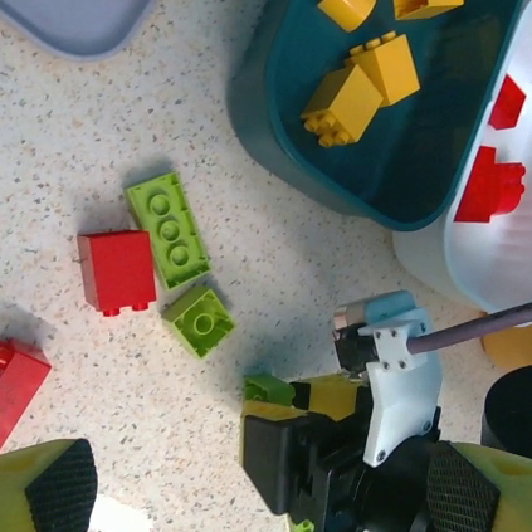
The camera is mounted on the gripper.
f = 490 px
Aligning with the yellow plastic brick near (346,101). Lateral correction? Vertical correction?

Right by 2.1 in, then up by 1.4 in.

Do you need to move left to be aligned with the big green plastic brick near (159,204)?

Yes.

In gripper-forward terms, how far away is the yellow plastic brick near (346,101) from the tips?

10.5 in.

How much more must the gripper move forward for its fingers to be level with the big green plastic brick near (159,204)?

8.2 in.

